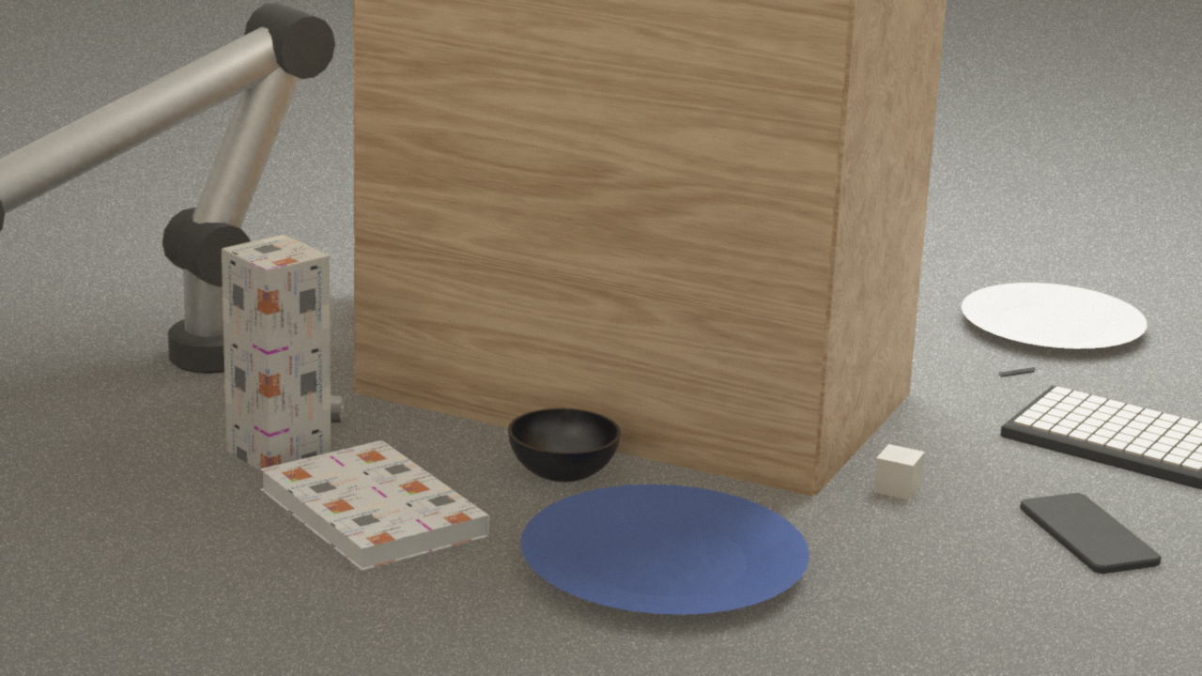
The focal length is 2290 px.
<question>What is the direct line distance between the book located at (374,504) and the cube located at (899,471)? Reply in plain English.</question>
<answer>From the book located at (374,504) to the cube located at (899,471) it is 0.48 m.</answer>
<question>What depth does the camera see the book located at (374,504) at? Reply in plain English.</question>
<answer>The book located at (374,504) sits 2.02 m from the camera.</answer>
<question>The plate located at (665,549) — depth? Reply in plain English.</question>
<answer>The camera is separated from the plate located at (665,549) by 1.99 m.</answer>
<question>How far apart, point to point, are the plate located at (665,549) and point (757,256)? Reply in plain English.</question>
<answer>As the crow flies, the plate located at (665,549) to point (757,256) is 0.28 m.</answer>
